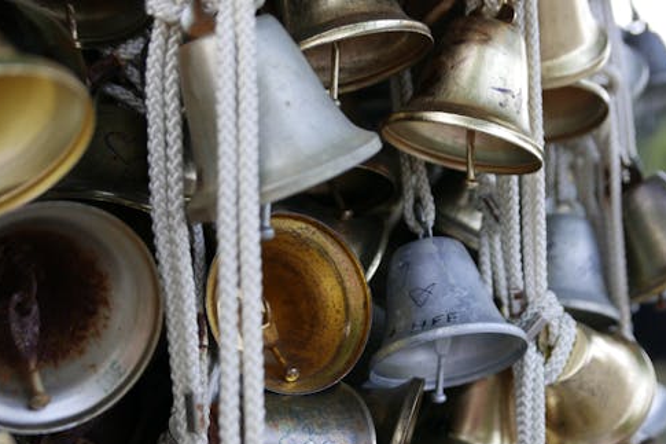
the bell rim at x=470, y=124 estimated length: 2.7 inches.
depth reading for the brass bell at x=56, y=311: 22.3 inches.
